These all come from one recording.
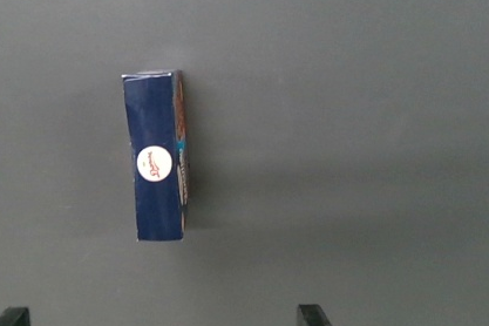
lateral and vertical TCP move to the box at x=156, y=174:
0.7 inches left, 0.0 inches up
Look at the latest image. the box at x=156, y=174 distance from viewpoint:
15.7 inches
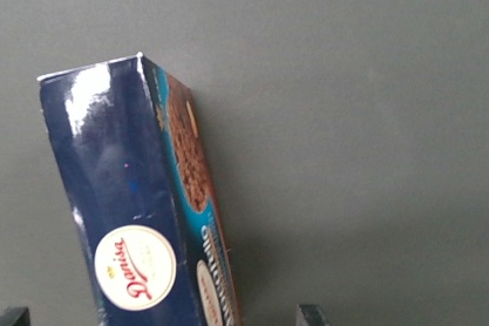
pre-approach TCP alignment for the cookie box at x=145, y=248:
0.2 inches left, 0.9 inches up
